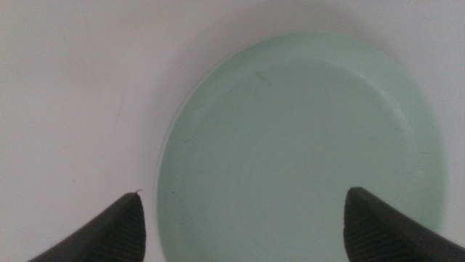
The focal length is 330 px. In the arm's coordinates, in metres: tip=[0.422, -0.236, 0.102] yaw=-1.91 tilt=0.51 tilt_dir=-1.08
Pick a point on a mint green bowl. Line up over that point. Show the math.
Mint green bowl: at (301, 153)
Going straight down, the gripper lands at: (193, 186)
Offset right in the picture: about 0.072 m
Offset up in the picture: about 0.016 m
Picture right, in the arm's axes = (cos(yaw), sin(yaw)) = (cos(-1.91), sin(-1.91)) = (-0.333, -0.943)
Picture up, in the arm's axes = (-sin(yaw), cos(yaw)) = (0.943, -0.333)
Move = offset right * picture right + offset up * picture up = 0.072 * (-0.333, -0.943) + 0.016 * (0.943, -0.333) = (-0.009, -0.073) m
Target = tip + move = (0.422, -0.236) + (-0.009, -0.073) = (0.413, -0.309) m
Distance to move = sqrt((-0.009)^2 + (-0.073)^2) = 0.074 m
Already lined up (within 0.02 m)? 0.074 >= 0.02, so no
